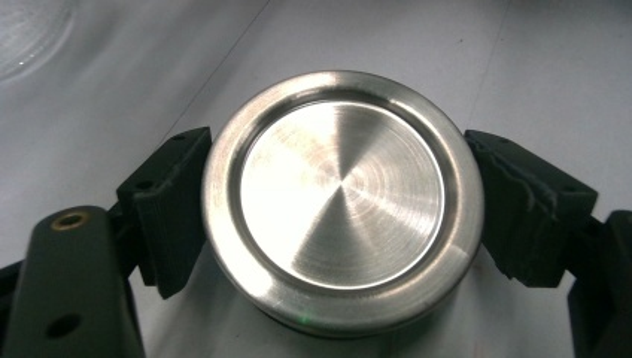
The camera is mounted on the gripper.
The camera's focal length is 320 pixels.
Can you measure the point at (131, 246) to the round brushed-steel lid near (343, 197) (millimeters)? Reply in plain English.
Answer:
Just about 48 millimetres.
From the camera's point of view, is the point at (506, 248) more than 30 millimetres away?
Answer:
yep
